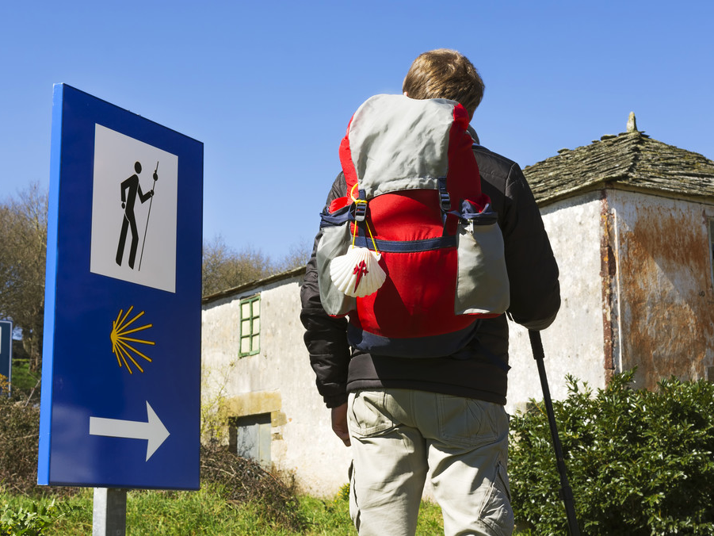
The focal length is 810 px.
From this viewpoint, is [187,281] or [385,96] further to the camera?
[187,281]

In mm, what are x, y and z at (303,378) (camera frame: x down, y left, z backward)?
(1997, 974, -14611)

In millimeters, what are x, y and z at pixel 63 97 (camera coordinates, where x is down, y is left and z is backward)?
(-651, 1122, -3080)

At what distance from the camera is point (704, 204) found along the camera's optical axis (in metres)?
11.3

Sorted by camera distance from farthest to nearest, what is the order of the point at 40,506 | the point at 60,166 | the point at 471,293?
the point at 40,506 → the point at 60,166 → the point at 471,293

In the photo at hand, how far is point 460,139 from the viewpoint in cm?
219

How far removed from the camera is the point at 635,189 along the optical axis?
10.6 meters

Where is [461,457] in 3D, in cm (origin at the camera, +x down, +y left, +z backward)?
(50, -28, -214)

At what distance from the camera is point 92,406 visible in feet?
9.91

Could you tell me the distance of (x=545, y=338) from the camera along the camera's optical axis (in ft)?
36.4

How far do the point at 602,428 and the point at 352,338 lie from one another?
6332 mm

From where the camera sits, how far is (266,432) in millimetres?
15591

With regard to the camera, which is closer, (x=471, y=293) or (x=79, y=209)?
(x=471, y=293)

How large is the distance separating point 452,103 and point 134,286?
165cm

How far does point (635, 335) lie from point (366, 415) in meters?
8.65

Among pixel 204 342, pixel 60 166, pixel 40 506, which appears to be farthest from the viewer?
pixel 204 342

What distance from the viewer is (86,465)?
9.67 feet

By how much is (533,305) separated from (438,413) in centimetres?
45

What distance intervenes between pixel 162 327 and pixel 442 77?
164cm

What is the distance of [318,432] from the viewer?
13983mm

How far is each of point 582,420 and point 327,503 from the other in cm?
458

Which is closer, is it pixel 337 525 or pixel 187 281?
pixel 187 281

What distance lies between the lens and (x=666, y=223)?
428 inches
